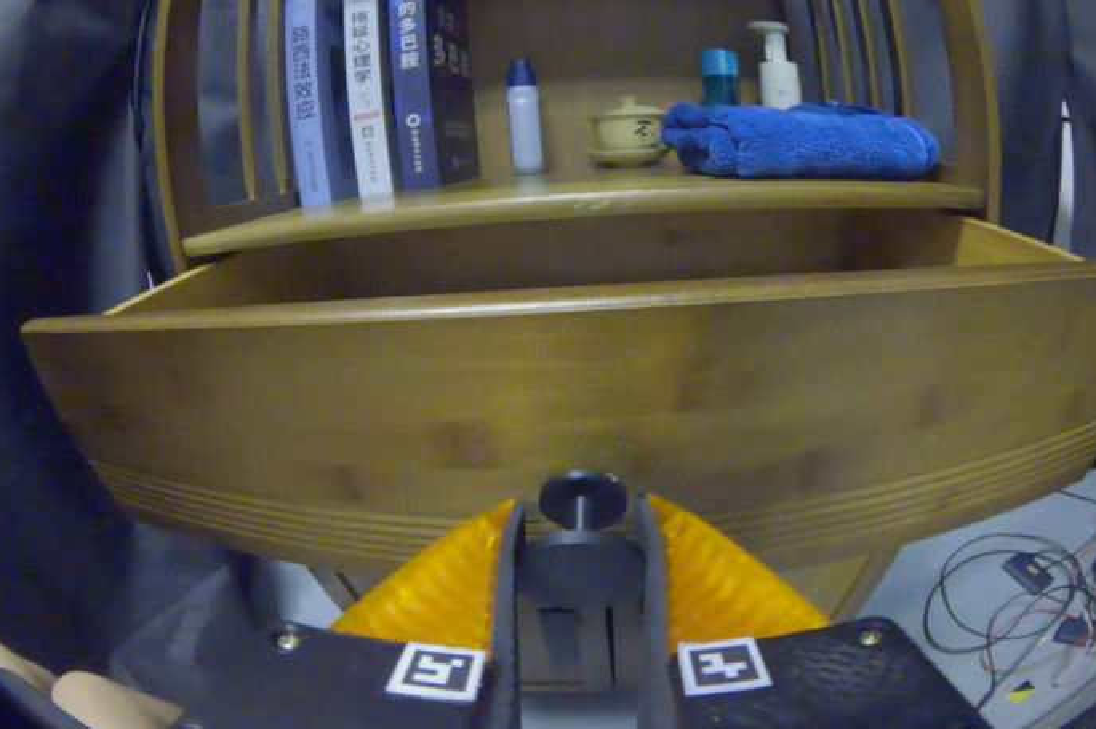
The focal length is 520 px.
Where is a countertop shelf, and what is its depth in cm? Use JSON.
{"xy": [575, 195], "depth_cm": 28.4}
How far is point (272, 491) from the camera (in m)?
0.165
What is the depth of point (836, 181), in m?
0.318
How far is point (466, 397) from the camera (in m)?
0.152
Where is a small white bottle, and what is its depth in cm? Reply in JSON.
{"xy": [524, 120], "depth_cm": 51.5}
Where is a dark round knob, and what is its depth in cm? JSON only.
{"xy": [584, 497], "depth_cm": 15.2}
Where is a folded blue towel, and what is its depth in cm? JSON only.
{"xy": [802, 144], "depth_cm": 31.3}
